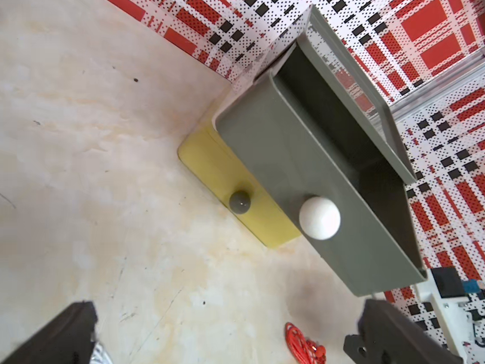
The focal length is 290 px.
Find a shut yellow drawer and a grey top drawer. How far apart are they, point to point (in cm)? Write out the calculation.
Shut yellow drawer: pixel (221, 173), depth ≈ 38.2 cm
Grey top drawer: pixel (302, 165), depth ≈ 20.8 cm
Difference across the image ≈ 6.4 cm
Depth difference = 38.2 − 20.8 = 17.4 cm
Distance = √(difference across the image² + depth difference²) = √(6.4² + 17.4²) = 18.5 cm
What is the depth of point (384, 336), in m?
0.08
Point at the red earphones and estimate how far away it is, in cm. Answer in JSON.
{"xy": [306, 347], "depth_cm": 37.6}
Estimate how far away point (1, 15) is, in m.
0.31
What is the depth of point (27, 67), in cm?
30.1
